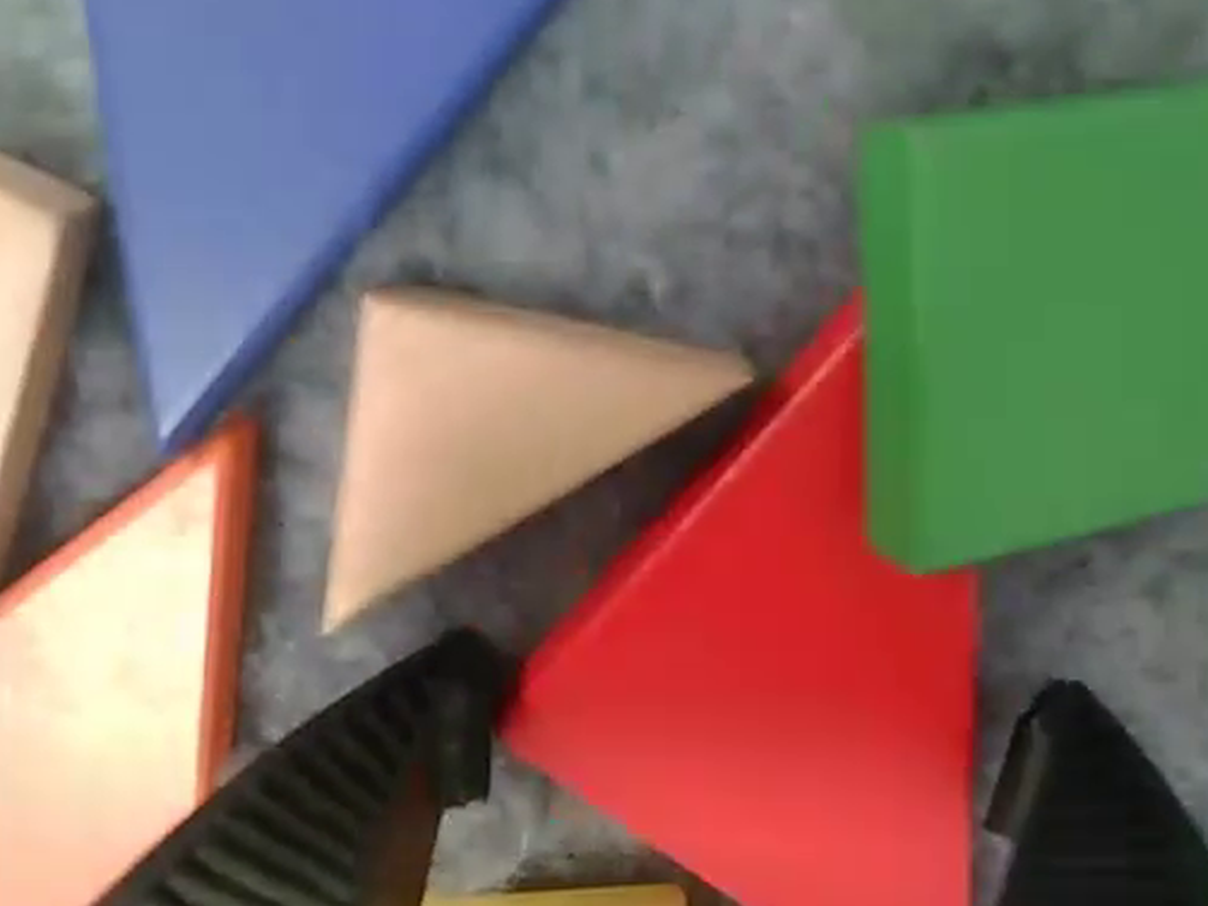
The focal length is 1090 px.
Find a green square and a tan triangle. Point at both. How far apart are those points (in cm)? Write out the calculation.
Green square: at (1065, 320), depth ≈ 8.7 cm
Tan triangle: at (479, 426), depth ≈ 9.4 cm
Difference in the image plane ≈ 4.7 cm
Depth difference = 9.4 − 8.7 = 0.7 cm
Straight-line distance = √(difference in the image plane² + depth difference²) = √(4.7² + 0.7²) = 4.8 cm
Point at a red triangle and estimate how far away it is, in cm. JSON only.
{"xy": [764, 669], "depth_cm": 10.4}
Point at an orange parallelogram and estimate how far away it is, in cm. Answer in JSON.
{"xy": [106, 693], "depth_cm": 11.3}
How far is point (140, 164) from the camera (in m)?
0.088
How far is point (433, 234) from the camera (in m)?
0.098
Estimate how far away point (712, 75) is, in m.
0.092
